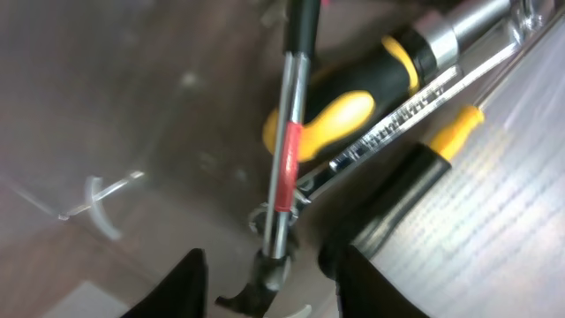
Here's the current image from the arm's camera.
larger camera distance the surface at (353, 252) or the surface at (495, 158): The surface at (495, 158).
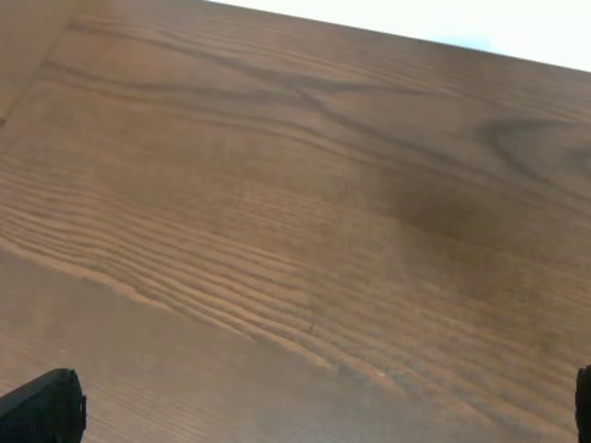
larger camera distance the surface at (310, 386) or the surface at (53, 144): The surface at (53, 144).
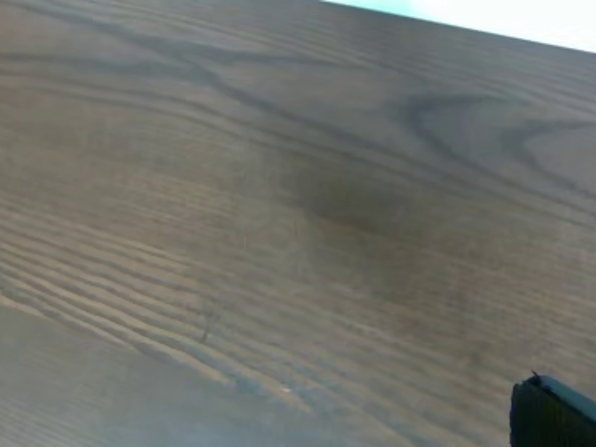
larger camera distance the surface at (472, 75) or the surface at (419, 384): The surface at (472, 75).
